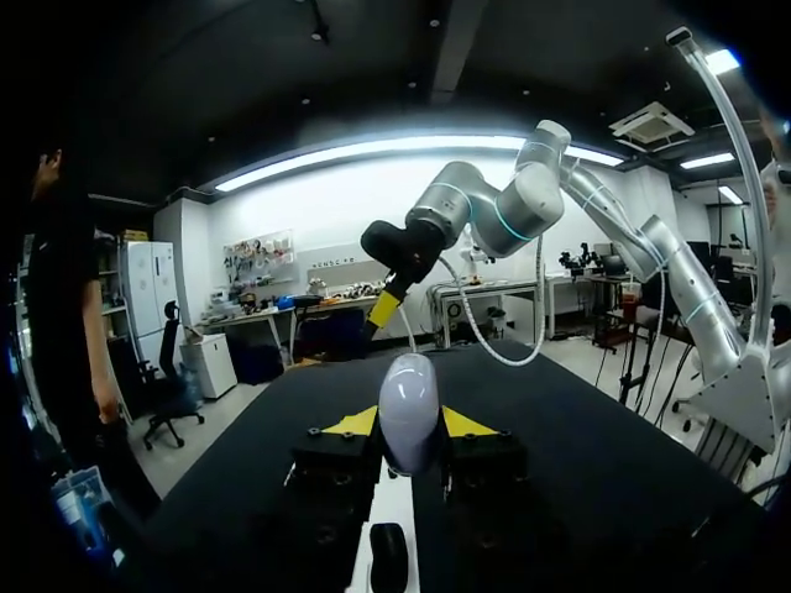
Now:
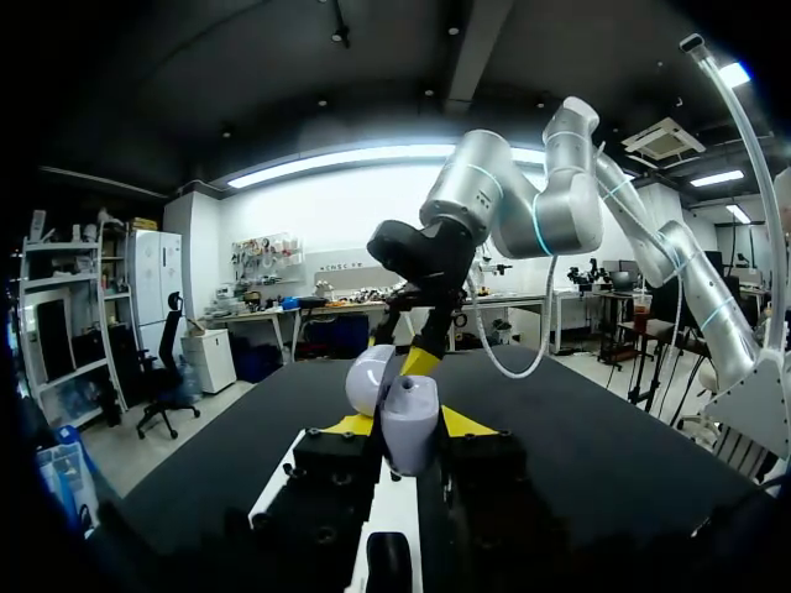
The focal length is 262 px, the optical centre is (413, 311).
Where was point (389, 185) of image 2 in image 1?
[377, 179]
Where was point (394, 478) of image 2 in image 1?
[392, 476]
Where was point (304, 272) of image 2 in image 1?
[297, 271]
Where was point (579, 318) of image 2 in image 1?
[572, 302]
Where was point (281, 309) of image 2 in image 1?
[276, 309]
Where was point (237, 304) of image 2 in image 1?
[233, 307]
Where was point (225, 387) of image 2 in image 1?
[226, 391]
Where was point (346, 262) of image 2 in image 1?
[338, 258]
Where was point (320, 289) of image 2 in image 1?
[314, 287]
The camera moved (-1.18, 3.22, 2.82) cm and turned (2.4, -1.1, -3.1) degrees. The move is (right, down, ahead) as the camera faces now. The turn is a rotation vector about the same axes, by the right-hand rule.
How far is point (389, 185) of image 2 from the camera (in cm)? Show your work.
Match in image 1: (377, 179)
Lens distortion: too large to triangulate
Depth ≈ 301.0 cm
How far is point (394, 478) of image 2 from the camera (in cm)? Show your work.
Match in image 1: (392, 476)
Lens distortion: too large to triangulate
Depth ≈ 22.4 cm
